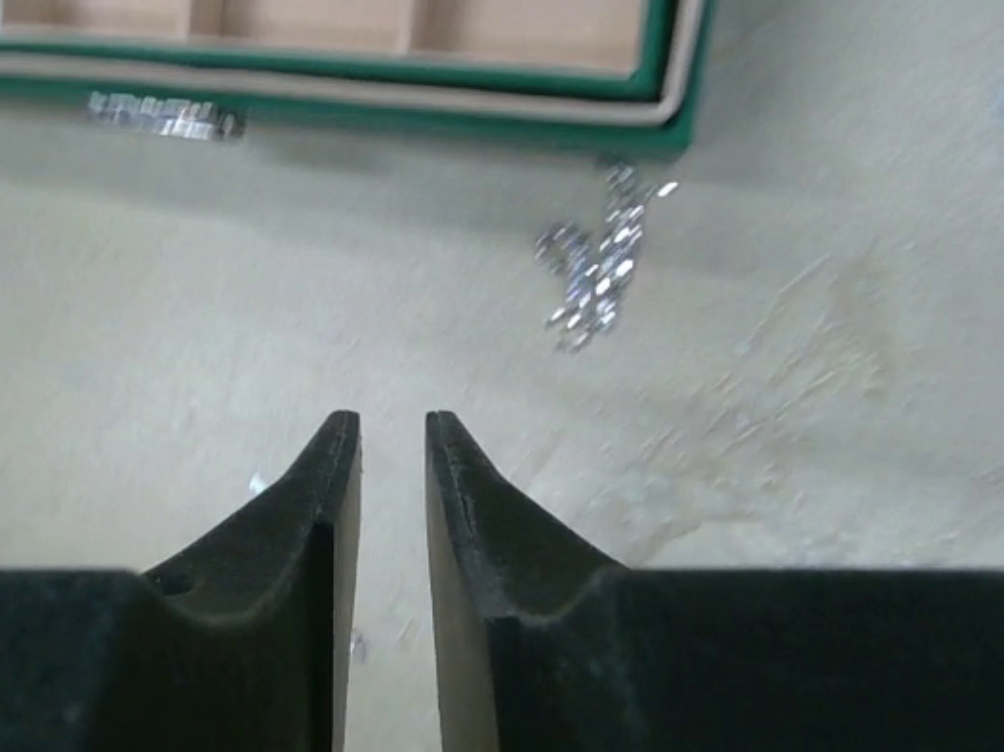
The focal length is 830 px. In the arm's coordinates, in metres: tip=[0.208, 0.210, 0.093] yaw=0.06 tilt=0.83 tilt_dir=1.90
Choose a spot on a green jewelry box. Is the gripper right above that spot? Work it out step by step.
Green jewelry box: pixel (465, 4)
Where the gripper would land: (478, 369)
Offset right in the image ≈ 0.006 m
Offset up in the image ≈ 0.083 m
Image right, in the arm's axes = (cos(yaw), sin(yaw)) = (cos(0.06), sin(0.06)) = (0.998, 0.060)
Image up, in the arm's axes = (-sin(yaw), cos(yaw)) = (-0.060, 0.998)
Move = offset right × image right + offset up × image up = 0.006 × (0.998, 0.060) + 0.083 × (-0.060, 0.998) = (0.001, 0.083) m
Target = tip + move = (0.208, 0.210) + (0.001, 0.083) = (0.209, 0.293) m
Length of the move = √(0.001² + 0.083²) = 0.083 m
Lined up (within 0.02 m)? 0.083 ≥ 0.02, so no
